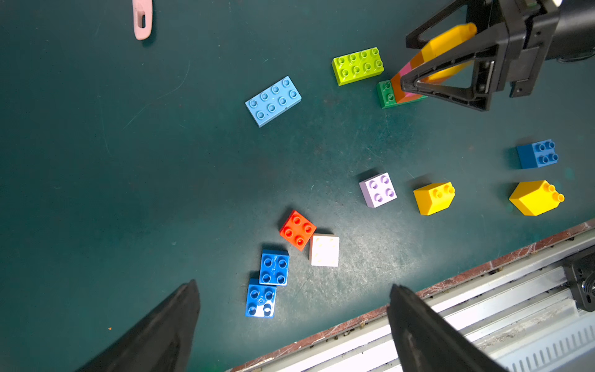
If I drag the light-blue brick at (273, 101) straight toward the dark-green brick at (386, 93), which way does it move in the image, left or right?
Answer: right
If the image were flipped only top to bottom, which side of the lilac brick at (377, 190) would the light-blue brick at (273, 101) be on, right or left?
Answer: left
